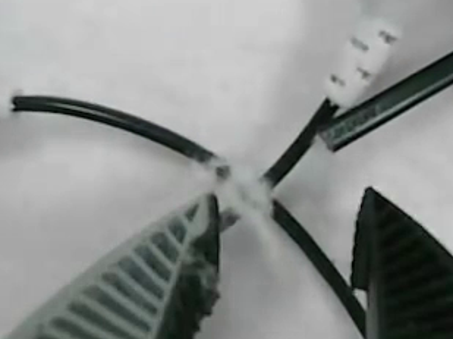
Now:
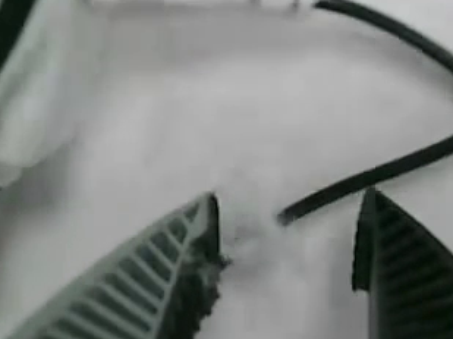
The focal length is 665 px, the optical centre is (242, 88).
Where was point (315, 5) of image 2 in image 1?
[14, 109]
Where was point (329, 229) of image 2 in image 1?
hidden
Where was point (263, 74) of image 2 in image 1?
[7, 172]
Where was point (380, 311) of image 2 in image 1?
on the gripper
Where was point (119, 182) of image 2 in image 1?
out of view
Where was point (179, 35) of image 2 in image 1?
out of view
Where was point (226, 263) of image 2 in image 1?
out of view
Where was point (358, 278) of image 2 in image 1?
on the gripper
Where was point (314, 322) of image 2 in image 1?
out of view
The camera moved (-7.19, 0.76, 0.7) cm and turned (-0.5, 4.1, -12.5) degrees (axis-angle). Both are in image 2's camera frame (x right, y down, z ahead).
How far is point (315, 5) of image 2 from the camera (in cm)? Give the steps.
Same point in image 1: (14, 109)
Lens distortion: small
Without the rotation = (14, 109) rotated by (0.5, -4.1, 12.5) degrees = (-39, 47)
Disparity in x = -39 - 315 = -354 px
Pixels from centre = -39 - 242 = -281 px
Depth = (focal length × move right - pixels from centre × move ahead) / disparity = (665 × (-7.19) - (-281) × 0.7) / (-354) = (-4781.35 - (-196.7)) / (-354) = -4584.65 / (-354) = 13.0 cm
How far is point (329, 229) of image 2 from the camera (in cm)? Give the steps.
Same point in image 1: hidden, so can't triangulate
Depth by eye ≈ 14.2 cm
